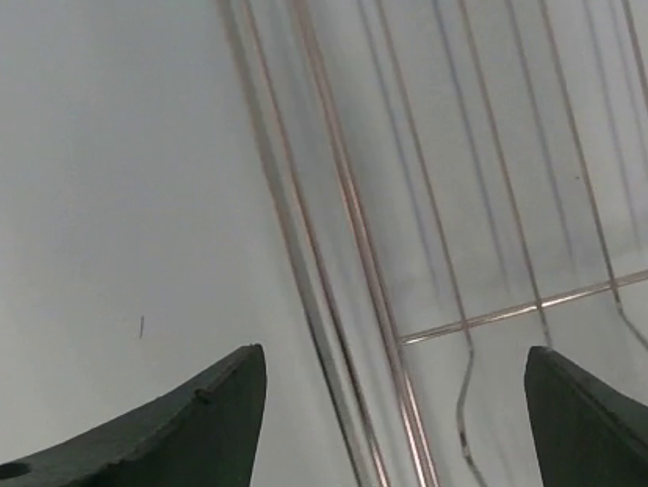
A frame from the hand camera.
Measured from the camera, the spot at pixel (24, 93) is 29cm away.
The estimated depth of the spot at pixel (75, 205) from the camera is 29cm.
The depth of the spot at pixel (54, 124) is 29cm.
